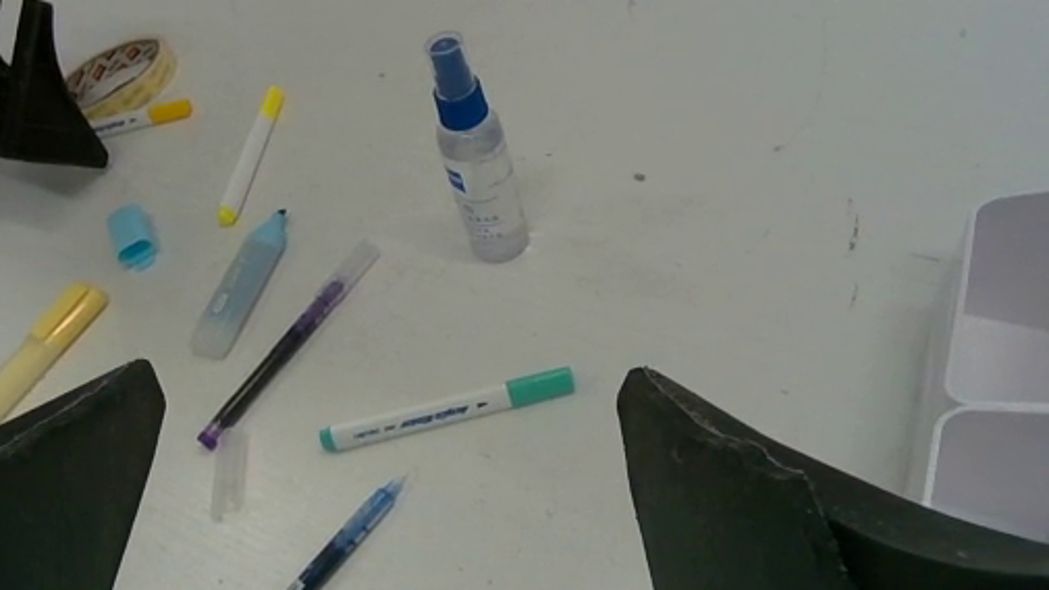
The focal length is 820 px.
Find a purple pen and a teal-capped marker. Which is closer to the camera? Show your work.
Purple pen: pixel (364, 254), depth ≈ 46.1 cm
Teal-capped marker: pixel (530, 389), depth ≈ 37.6 cm
Depths: 37.6 < 46.1
Closer to the camera: teal-capped marker
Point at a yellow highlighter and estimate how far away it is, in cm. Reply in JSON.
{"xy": [82, 304], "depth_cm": 48.4}
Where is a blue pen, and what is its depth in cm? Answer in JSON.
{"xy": [318, 574], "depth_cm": 34.9}
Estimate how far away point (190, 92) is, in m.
0.614
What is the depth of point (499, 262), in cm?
43.4
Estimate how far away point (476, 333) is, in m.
0.411
